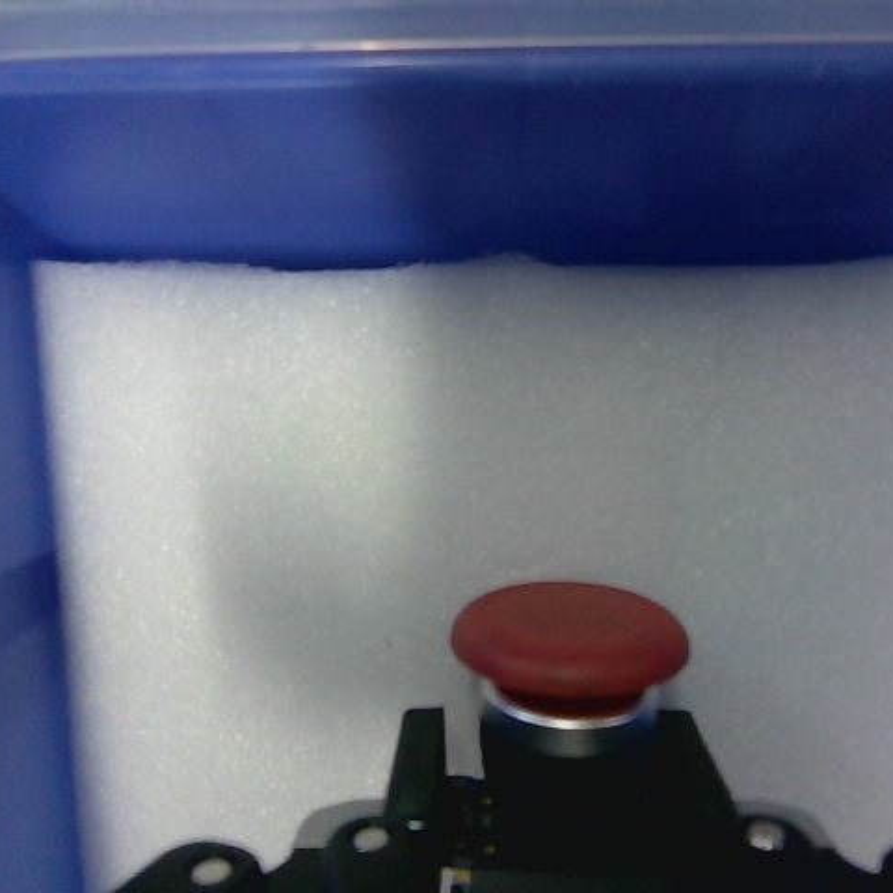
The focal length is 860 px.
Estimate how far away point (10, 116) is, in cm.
12.2
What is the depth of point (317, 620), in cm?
16.4
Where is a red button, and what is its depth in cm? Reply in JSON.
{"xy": [568, 650], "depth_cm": 13.1}
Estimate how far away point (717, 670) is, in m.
0.166
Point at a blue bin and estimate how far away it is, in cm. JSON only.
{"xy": [707, 153], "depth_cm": 13.4}
